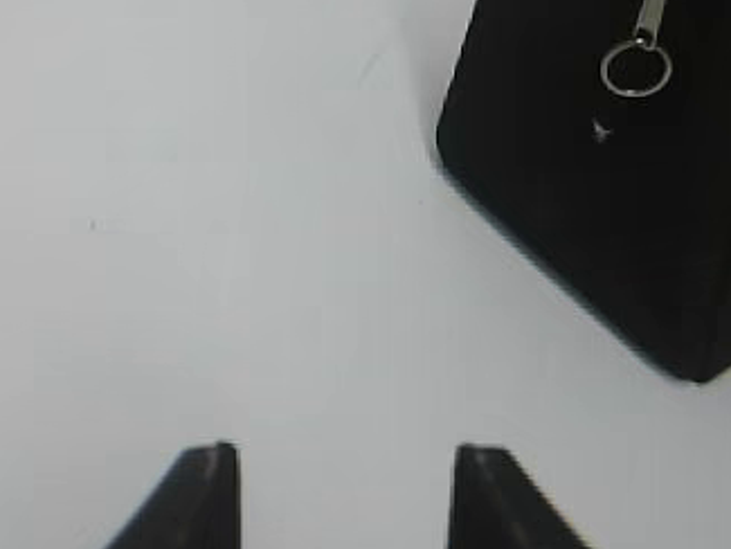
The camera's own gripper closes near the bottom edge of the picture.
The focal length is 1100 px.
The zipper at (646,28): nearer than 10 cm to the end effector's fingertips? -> no
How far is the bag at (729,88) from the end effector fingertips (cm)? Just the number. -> 29.5
